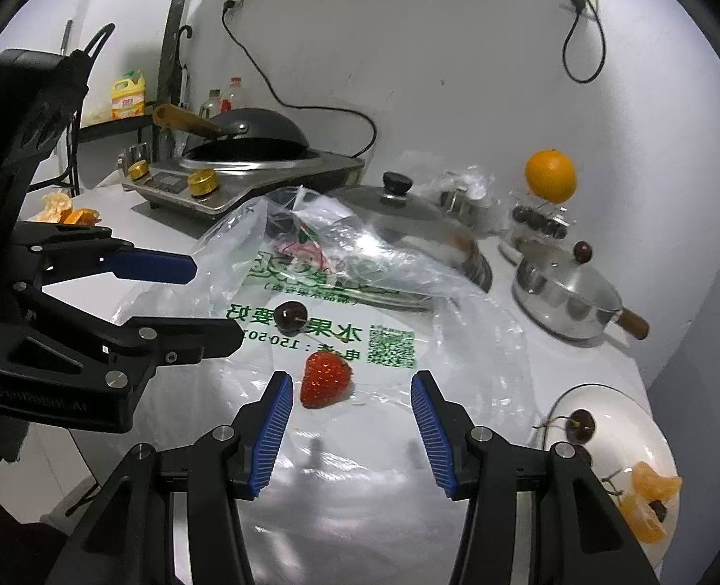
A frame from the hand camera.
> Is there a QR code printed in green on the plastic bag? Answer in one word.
Yes
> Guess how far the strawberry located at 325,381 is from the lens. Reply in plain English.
Measured from the camera, the strawberry located at 325,381 is 182 mm away.
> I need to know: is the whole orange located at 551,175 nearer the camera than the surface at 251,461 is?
Nope.
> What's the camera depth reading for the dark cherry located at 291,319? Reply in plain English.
The camera sees the dark cherry located at 291,319 at a depth of 235 mm.
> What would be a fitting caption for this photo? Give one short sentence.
Black robot grippers reach over a plastic bag with fruit on a kitchen counter.
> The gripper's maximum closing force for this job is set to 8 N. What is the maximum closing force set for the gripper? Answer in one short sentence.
The maximum closing force is set to 8 N.
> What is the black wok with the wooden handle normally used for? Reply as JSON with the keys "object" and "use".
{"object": "wok", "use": "cooking food"}
